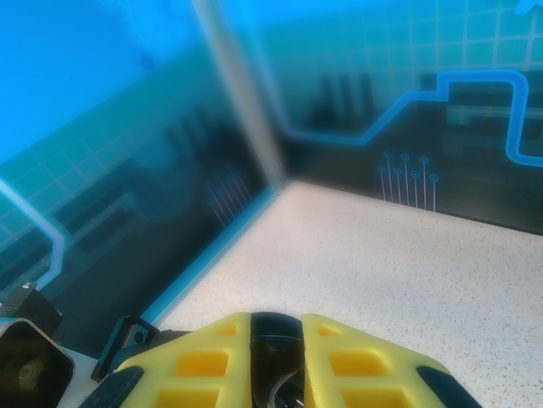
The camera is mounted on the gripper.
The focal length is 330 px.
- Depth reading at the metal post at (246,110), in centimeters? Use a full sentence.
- The camera sees the metal post at (246,110) at a depth of 82.4 cm.
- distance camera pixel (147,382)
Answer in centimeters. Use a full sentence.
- From the viewpoint of this photo, pixel (147,382) is 5.8 cm away.
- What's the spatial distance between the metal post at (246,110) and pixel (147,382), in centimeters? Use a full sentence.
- The actual distance between the metal post at (246,110) and pixel (147,382) is close to 81.3 cm.
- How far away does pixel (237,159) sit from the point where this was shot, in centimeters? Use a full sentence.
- The scene depth at pixel (237,159) is 85.8 cm.
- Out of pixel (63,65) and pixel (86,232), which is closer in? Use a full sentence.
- Of pixel (63,65) and pixel (86,232), the lower depth value goes to pixel (63,65).
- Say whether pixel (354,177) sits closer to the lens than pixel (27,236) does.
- no
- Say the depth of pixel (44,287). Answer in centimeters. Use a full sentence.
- Along the camera's viewing axis, pixel (44,287) is 59.6 cm out.
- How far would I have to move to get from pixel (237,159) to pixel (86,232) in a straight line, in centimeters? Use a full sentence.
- Between pixel (237,159) and pixel (86,232), the distance is 39.0 cm.
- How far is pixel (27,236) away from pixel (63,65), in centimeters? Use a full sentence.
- The direct distance between pixel (27,236) and pixel (63,65) works out to 29.3 cm.
